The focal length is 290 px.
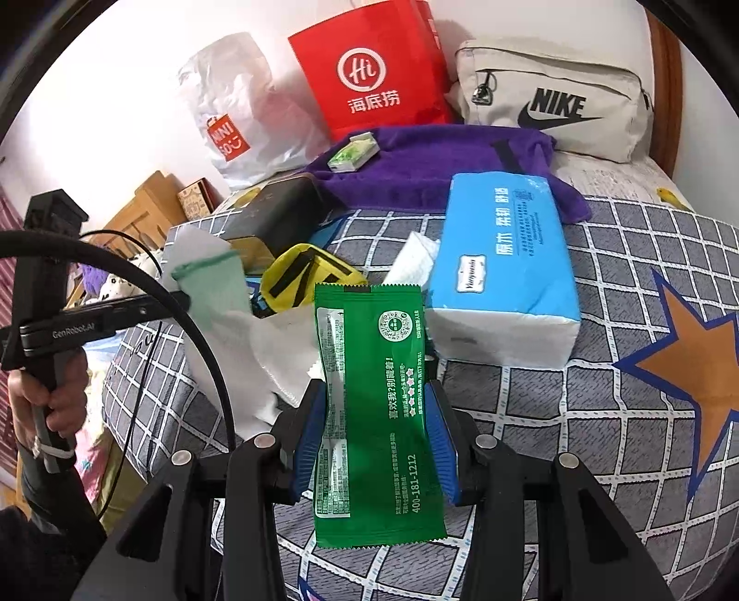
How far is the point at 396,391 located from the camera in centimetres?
11.9

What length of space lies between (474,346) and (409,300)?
0.176 feet

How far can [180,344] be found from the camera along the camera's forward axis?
274 millimetres

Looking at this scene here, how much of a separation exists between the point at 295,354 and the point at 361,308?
69 millimetres

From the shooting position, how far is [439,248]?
175 mm

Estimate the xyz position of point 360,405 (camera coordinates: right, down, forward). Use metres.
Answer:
(-0.007, 0.038, 0.117)

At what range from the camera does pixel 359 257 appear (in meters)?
0.270

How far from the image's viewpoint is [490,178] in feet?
0.662

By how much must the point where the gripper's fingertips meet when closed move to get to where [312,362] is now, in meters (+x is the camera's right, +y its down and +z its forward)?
(-0.041, -0.006, 0.047)

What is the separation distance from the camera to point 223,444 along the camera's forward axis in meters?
0.188

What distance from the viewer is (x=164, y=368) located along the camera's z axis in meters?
0.265

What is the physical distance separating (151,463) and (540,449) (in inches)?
13.35

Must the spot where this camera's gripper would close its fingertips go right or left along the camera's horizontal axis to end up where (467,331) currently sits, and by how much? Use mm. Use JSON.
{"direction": "right", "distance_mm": 50}

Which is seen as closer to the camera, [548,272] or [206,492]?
[206,492]

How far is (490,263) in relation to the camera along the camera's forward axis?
150 millimetres

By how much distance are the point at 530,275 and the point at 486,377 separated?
69 millimetres

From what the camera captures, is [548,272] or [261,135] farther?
[261,135]

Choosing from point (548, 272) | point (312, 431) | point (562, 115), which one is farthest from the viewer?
point (562, 115)

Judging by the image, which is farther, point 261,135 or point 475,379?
point 261,135

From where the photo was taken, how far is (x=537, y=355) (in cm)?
14.9

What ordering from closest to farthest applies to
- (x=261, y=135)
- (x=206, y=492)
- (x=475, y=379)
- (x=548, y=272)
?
(x=206, y=492), (x=548, y=272), (x=475, y=379), (x=261, y=135)

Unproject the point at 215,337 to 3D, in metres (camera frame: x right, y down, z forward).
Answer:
(-0.116, 0.016, 0.182)

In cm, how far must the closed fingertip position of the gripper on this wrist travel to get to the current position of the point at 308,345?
7.0

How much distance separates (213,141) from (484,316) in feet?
1.956

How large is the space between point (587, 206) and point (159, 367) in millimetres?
517

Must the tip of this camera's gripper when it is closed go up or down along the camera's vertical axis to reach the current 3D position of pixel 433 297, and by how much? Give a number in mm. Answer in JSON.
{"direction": "up", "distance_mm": 46}

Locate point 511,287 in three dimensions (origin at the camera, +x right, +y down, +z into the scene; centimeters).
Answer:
(7.2, -1.4, 13.7)
